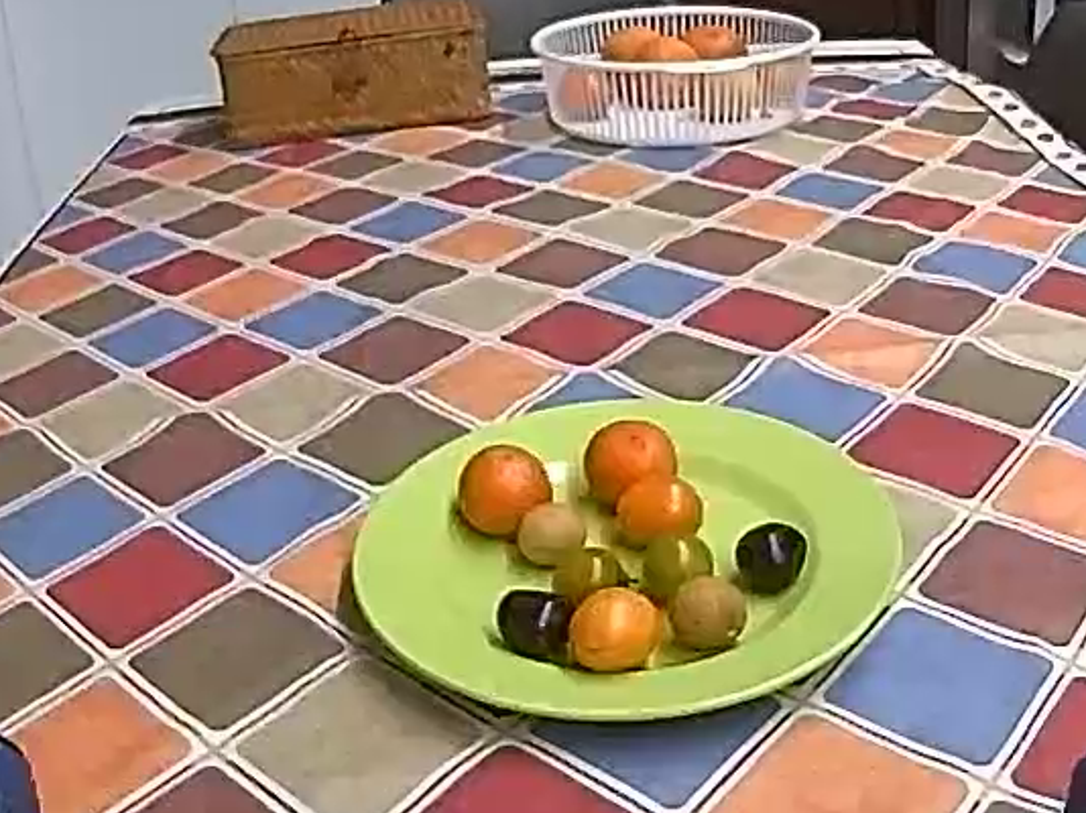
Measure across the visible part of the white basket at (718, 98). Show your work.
Physical span ~ 22.4 cm
Edge pixels: (544, 76), (808, 76)
Apparent span = 808 - 544 = 264 px
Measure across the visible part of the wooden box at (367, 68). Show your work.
Physical span ~ 24.0 cm
Edge pixels: (222, 85), (484, 55)
Apparent span = sqrt((484 - 222)**2 + (85 - 55)**2) = 264 px
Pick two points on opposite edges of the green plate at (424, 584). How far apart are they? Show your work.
Physical span ~ 21.3 cm
Edge pixels: (352, 559), (901, 559)
Apparent span = 901 - 352 = 549 px
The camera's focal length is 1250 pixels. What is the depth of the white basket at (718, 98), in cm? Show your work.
Distance from the camera = focal length * physical span / apparent span = 1250 * 22.4 / 264 = 106.1 cm
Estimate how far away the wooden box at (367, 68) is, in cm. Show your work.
Distance from the camera = focal length * physical span / apparent span = 1250 * 24.0 / 264 = 113.6 cm
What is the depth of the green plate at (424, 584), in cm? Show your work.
Distance from the camera = focal length * physical span / apparent span = 1250 * 21.3 / 549 = 48.5 cm
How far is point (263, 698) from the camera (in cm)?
44.1
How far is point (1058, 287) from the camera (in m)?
0.719
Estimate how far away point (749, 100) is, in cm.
100.3
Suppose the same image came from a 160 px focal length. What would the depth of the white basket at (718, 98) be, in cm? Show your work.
Distance from the camera = focal length * physical span / apparent span = 160 * 22.4 / 264 = 13.6 cm
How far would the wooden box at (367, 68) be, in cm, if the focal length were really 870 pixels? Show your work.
Distance from the camera = focal length * physical span / apparent span = 870 * 24.0 / 264 = 79.1 cm
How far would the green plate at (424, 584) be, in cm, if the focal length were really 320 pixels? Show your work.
Distance from the camera = focal length * physical span / apparent span = 320 * 21.3 / 549 = 12.4 cm
